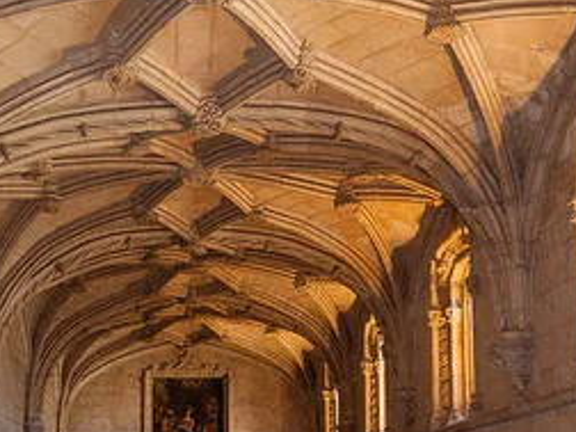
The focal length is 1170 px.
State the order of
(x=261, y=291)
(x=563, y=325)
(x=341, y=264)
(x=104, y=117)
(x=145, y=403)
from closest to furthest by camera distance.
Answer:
(x=563, y=325) < (x=104, y=117) < (x=341, y=264) < (x=261, y=291) < (x=145, y=403)

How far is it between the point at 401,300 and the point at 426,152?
5.54 metres

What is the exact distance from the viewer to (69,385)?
30.0 metres

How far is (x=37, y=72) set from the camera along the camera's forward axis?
1260 centimetres

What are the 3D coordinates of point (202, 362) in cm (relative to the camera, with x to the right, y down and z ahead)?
(-232, 397, 3146)

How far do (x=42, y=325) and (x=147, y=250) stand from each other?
5047mm

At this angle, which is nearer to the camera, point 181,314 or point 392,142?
point 392,142

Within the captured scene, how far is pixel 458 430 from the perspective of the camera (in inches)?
599

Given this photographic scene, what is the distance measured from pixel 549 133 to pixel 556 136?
12 cm

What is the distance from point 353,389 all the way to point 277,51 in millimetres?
13459

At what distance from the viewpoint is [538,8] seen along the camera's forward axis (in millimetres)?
10602

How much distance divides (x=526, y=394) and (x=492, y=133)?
277 cm

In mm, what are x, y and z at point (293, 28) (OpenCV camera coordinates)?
(51, -1886, 11985)

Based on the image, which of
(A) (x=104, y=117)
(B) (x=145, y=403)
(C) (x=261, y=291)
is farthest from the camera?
(B) (x=145, y=403)

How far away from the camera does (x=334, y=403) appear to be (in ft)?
91.7

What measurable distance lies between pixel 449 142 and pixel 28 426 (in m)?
14.8

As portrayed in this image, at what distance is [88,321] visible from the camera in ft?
85.9

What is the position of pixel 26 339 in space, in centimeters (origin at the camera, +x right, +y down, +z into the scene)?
(-553, 260, 2435)

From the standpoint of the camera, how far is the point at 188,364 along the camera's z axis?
31.4m

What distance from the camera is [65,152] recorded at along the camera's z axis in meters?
14.6

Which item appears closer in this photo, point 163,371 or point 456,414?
point 456,414

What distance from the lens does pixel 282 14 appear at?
461 inches

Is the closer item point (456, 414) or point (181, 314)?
point (456, 414)
